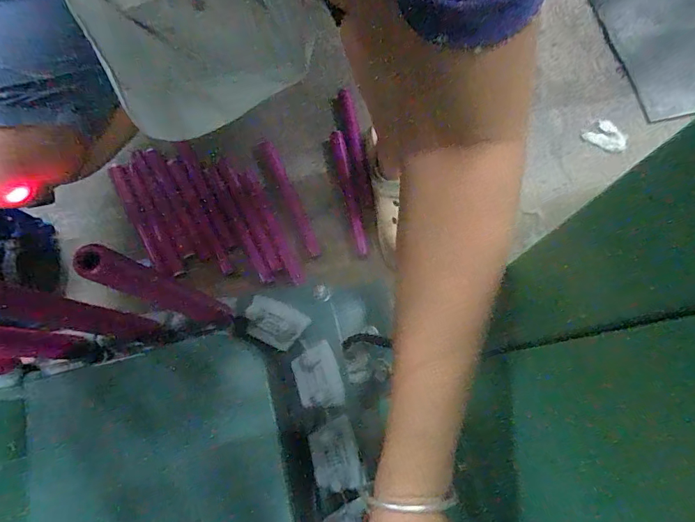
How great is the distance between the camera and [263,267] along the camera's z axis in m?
0.589

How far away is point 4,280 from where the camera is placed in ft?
1.614

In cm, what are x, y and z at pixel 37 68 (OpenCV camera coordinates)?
(-28.1, -17.5, 37.1)

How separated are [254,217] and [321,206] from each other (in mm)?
101

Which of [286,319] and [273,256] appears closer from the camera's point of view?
[286,319]

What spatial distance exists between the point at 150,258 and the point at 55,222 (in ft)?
0.498

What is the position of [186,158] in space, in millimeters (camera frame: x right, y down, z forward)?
(-249, -159, 632)

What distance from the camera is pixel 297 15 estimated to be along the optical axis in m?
0.413

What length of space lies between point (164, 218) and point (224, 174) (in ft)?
0.363

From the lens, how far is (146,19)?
1.291ft

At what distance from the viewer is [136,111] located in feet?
1.462

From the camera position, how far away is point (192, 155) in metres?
0.632

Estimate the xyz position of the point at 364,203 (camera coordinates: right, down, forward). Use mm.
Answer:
(26, -88, 623)

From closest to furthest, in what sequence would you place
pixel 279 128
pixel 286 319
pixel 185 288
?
1. pixel 286 319
2. pixel 185 288
3. pixel 279 128

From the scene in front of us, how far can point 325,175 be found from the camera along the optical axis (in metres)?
0.642

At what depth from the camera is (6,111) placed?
37.2 centimetres

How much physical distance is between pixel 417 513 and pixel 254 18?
0.450 metres

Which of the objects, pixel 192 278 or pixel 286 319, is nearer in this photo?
pixel 286 319

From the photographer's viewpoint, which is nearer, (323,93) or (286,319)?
(286,319)

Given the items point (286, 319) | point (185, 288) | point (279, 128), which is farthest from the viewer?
point (279, 128)

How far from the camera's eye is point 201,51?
432mm

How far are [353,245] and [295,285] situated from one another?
102mm

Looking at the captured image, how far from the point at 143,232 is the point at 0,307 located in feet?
0.626
